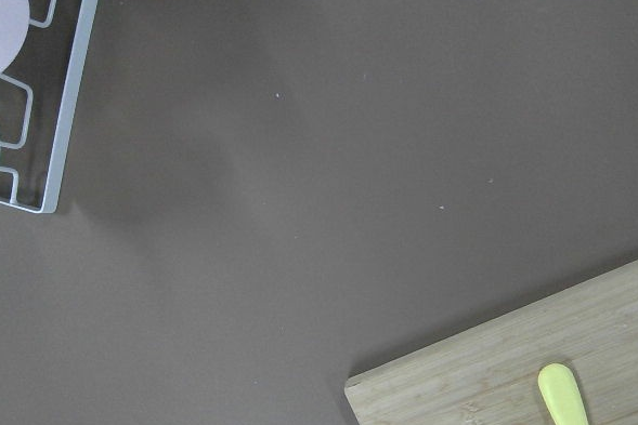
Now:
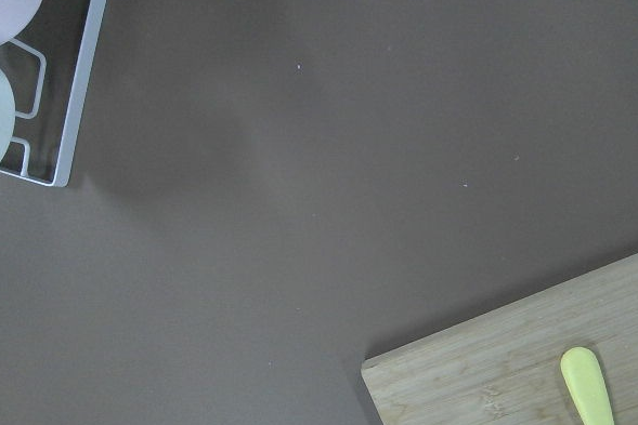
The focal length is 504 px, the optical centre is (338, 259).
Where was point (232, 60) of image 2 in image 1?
[213, 88]
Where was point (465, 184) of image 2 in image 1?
[442, 205]
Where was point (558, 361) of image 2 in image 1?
[535, 377]
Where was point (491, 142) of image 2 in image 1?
[466, 164]
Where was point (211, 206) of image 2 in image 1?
[196, 229]
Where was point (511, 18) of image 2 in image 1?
[483, 44]
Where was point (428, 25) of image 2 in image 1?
[402, 52]
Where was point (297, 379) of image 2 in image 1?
[283, 397]
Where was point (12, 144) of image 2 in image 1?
[0, 173]
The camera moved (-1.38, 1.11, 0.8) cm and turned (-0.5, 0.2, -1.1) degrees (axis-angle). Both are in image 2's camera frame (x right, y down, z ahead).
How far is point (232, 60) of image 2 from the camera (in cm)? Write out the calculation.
Match in image 1: (213, 88)
Lens distortion: small
With the camera's turn undone = (213, 88) rotated by (0.5, -0.2, 1.1) degrees = (214, 81)
Disparity in y = 81 - 60 = 21 px
Pixels from centre = 81 - 259 = -178 px
Depth = (focal length × move down - pixels from centre × move ahead) / disparity = (504 × 1.11 - (-178) × 0.8) / 21 = (559.44 - (-142.4)) / 21 = 701.84 / 21 = 33.4 cm
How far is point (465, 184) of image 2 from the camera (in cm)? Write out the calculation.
Match in image 1: (442, 205)
Lens distortion: small
With the camera's turn undone = (442, 205) rotated by (0.5, -0.2, 1.1) degrees = (441, 203)
Disparity in x = 441 - 465 = -24 px
Pixels from centre = 441 - 338 = 103 px
Depth = (focal length × move right - pixels from centre × move ahead) / disparity = (504 × (-1.38) - 103 × 0.8) / (-24) = (-695.52 - 82.4) / (-24) = -777.92 / (-24) = 32.4 cm
